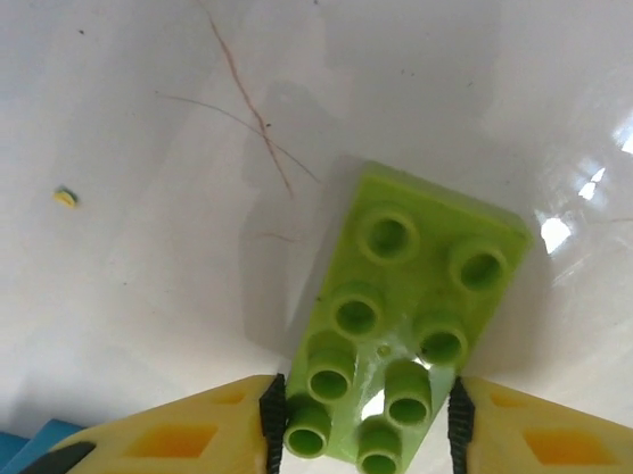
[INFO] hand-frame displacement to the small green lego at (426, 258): 0.010m to the right / 0.034m up / 0.000m forward.
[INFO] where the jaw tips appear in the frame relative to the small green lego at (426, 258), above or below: Below.
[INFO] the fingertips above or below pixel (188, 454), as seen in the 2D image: Above.
